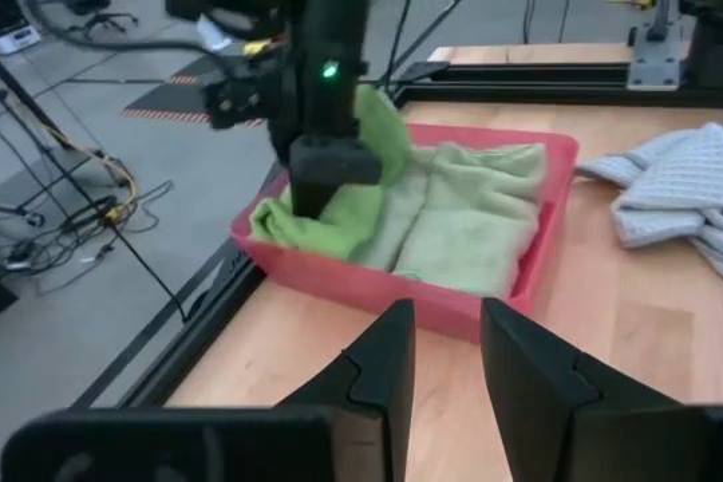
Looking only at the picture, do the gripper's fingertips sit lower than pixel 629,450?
no
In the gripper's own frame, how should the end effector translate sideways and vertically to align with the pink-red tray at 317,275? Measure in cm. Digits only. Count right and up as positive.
[-8.4, -8.7]
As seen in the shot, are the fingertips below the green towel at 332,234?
yes
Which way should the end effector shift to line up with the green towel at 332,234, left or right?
left
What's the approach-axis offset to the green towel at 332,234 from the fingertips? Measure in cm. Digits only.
22.7
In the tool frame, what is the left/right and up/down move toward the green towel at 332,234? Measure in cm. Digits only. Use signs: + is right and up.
[-7.1, -5.4]
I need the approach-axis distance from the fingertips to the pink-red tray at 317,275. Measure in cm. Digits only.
22.2
